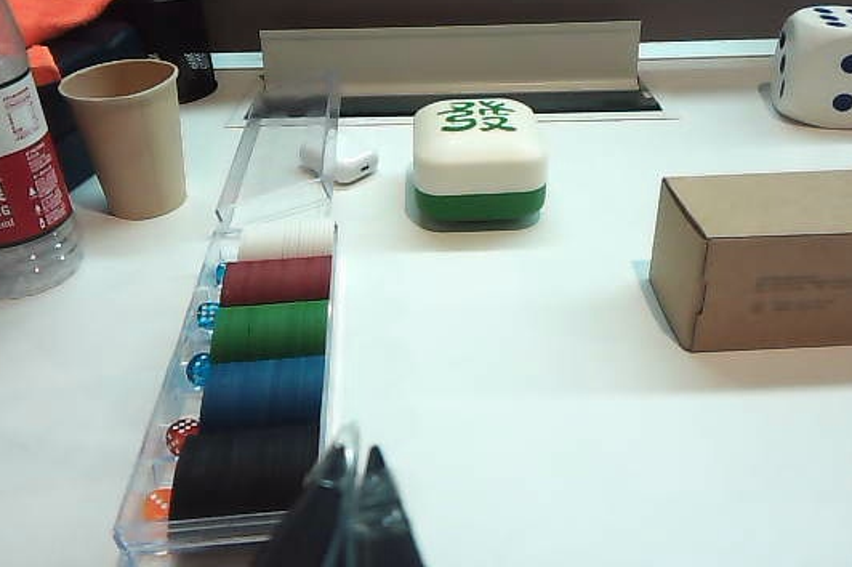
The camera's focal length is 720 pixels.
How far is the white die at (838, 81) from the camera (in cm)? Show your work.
Physical size ≈ 10.2 cm
Opposite edges: (834, 126), (845, 5)
Size in pixels = √((845 − 834)² + (126 − 5)²) = 121 px
Depth = focal length × physical size / size in pixels = 720 × 10.2 / 121 = 60.7 cm
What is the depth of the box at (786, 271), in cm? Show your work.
Physical size ≈ 8.9 cm
Opposite edges: (783, 174), (790, 347)
Size in pixels = √((790 − 783)² + (347 − 174)²) = 173 px
Depth = focal length × physical size / size in pixels = 720 × 8.9 / 173 = 37.0 cm
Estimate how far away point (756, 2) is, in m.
0.718
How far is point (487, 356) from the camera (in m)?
0.371
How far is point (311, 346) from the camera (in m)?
0.330
